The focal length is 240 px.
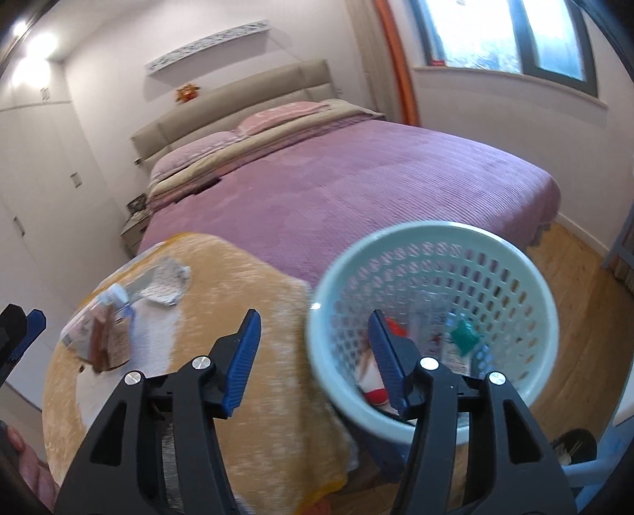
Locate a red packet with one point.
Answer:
(396, 329)

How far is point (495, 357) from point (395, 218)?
0.433 m

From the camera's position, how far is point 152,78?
1.341 meters

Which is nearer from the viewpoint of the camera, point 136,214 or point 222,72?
point 222,72

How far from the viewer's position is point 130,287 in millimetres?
333

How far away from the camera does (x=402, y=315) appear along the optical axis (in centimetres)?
36.3

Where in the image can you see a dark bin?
(575, 448)

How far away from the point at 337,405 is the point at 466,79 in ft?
6.629

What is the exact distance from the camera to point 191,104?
1556 mm

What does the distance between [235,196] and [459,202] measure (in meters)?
0.899

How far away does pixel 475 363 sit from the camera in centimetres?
29.3

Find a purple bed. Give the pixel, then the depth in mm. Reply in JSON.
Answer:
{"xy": [357, 178], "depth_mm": 838}

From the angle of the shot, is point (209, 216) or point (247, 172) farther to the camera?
point (247, 172)

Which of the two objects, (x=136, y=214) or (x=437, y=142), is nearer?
(x=437, y=142)

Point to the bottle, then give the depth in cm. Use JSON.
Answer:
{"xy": [111, 297], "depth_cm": 27.7}

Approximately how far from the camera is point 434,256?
0.313 meters

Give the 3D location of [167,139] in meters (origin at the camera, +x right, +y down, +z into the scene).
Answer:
(-1.249, -0.989, 1.600)

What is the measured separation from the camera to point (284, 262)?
59.3cm

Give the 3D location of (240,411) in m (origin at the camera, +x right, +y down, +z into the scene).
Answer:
(-0.061, 0.123, 0.160)

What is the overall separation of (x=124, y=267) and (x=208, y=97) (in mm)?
1863

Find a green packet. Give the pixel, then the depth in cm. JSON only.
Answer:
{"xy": [464, 337], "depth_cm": 30.6}

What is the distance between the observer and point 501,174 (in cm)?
65.3
